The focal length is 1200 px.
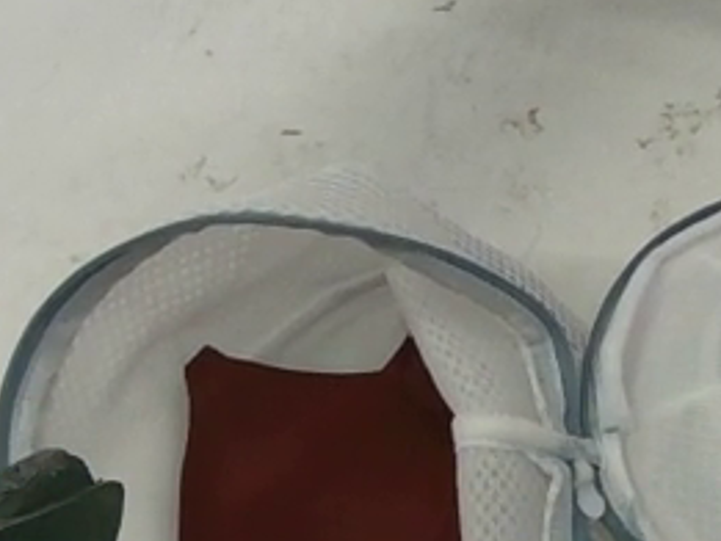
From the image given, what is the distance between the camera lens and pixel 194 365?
15.23 inches

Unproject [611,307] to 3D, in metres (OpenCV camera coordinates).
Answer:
(0.077, 0.011, 0.359)

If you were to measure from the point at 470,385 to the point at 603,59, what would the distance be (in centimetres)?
21.7

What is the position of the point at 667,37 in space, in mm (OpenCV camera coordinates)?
(125, -94, 483)

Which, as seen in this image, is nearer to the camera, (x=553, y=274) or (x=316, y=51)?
(x=553, y=274)

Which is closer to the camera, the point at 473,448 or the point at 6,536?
the point at 6,536

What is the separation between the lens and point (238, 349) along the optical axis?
400 millimetres

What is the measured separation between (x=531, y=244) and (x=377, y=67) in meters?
0.147

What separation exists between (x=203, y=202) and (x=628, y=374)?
0.282 meters

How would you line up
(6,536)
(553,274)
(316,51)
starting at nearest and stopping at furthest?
(6,536) < (553,274) < (316,51)

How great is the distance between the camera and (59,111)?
67.9 centimetres

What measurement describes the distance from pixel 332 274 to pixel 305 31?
0.776 ft

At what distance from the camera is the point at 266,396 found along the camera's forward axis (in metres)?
0.393

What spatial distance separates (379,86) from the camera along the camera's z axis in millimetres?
554

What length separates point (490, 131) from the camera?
0.503 metres

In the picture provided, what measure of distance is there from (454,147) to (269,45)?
0.493ft

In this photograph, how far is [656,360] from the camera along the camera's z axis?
34.2cm

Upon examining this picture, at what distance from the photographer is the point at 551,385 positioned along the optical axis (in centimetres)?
33.3

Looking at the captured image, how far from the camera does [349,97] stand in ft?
1.838

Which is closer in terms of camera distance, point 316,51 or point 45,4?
point 316,51

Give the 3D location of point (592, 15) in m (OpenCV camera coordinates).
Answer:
(0.100, -0.109, 0.511)

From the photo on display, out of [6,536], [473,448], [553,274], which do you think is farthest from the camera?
[553,274]

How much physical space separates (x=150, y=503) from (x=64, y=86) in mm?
398
